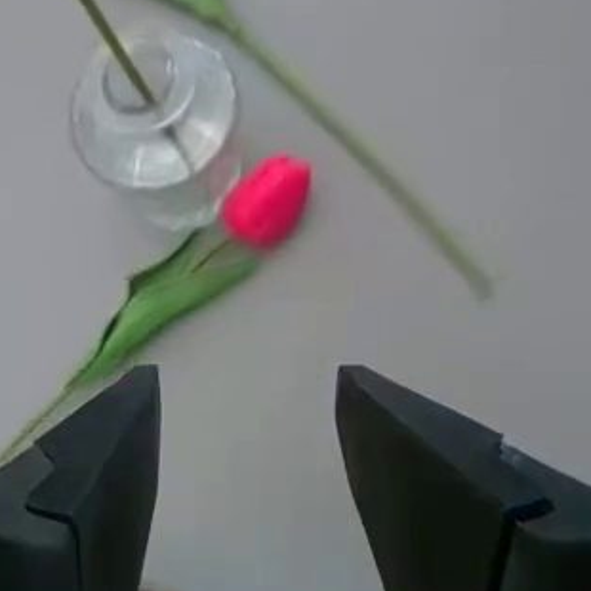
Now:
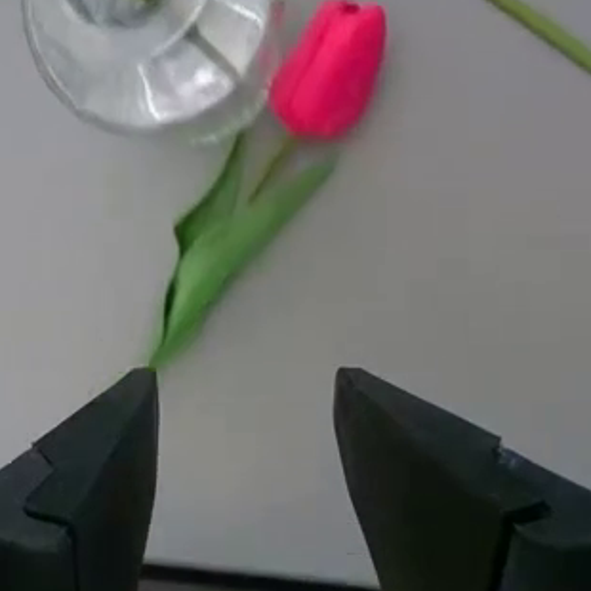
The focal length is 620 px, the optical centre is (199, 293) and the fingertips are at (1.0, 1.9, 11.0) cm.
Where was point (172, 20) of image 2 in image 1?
[160, 117]
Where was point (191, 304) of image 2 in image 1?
[124, 338]
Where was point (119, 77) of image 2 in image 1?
[119, 143]
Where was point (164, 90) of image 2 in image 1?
[145, 163]
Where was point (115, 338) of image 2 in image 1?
[57, 353]
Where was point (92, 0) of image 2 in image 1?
[116, 95]
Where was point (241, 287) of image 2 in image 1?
[166, 335]
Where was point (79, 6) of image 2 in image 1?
[107, 96]
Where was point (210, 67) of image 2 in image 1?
[177, 157]
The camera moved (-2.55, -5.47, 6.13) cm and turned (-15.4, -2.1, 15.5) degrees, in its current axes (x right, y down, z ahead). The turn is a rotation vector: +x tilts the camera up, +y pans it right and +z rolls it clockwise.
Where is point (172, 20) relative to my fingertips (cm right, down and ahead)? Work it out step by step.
Same point in image 1: (160, 117)
Lens distortion: small
Without the rotation = (160, 117) rotated by (15.4, 2.1, -15.5) degrees = (104, -63)
Disparity in y = -63 - 20 = -83 px
Pixels from centre = -63 - 293 = -356 px
Depth = (focal length * move down - pixels from centre * move ahead) / disparity = (620 * (-5.47) - (-356) * 6.13) / (-83) = (-3391.4 - (-2182.28)) / (-83) = -1209.12 / (-83) = 14.6 cm
Right of the camera = (x - centre x) * depth / focal length = (172 - 199) * 14.6 / 620 = -0.6 cm
Down from the camera = (y - centre y) * depth / focal length = (20 - 293) * 14.6 / 620 = -6.4 cm
Offset = (right, down, depth) - fingertips = (-0.6, -6.4, 14.6) - (1.0, 1.9, 11.0) = (-1.6, -8.3, 3.6) cm
Would the fingertips close on that exact spot? no
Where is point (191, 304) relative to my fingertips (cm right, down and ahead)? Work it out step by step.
Same point in image 1: (124, 338)
Lens distortion: small
Without the rotation = (124, 338) rotated by (15.4, 2.1, -15.5) degrees = (138, 188)
Disparity in y = 188 - 304 = -116 px
Pixels from centre = 188 - 293 = -105 px
Depth = (focal length * move down - pixels from centre * move ahead) / disparity = (620 * (-5.47) - (-105) * 6.13) / (-116) = (-3391.4 - (-643.65)) / (-116) = -2747.75 / (-116) = 23.7 cm
Right of the camera = (x - centre x) * depth / focal length = (191 - 199) * 23.7 / 620 = -0.3 cm
Down from the camera = (y - centre y) * depth / focal length = (304 - 293) * 23.7 / 620 = 0.4 cm
Offset = (right, down, depth) - fingertips = (-0.3, 0.4, 23.7) - (1.0, 1.9, 11.0) = (-1.3, -1.5, 12.7) cm
Would the fingertips close on that exact spot? no
